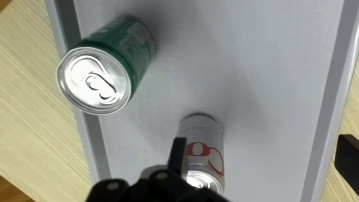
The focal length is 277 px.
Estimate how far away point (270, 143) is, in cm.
34.9
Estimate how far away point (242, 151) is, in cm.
35.6
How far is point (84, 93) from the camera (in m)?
0.205
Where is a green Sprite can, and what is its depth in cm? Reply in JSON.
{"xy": [132, 47], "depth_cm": 22.0}
